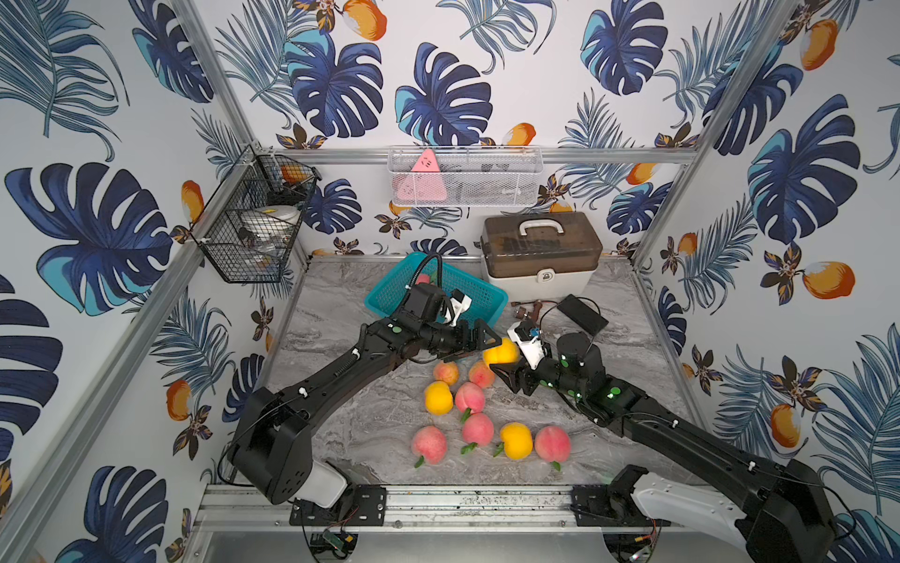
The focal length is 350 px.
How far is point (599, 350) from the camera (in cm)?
58.7
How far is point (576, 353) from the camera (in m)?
0.58
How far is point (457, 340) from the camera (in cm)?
70.3
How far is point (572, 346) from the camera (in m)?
0.60
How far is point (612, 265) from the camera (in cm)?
122.9
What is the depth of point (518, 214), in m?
1.14
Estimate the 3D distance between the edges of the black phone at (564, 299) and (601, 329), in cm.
14.1
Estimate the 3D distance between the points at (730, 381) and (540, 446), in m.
0.49
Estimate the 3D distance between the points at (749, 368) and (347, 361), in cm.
87.5
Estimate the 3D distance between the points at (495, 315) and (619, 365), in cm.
37.8
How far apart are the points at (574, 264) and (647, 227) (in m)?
0.35
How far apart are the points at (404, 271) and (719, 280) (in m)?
0.85
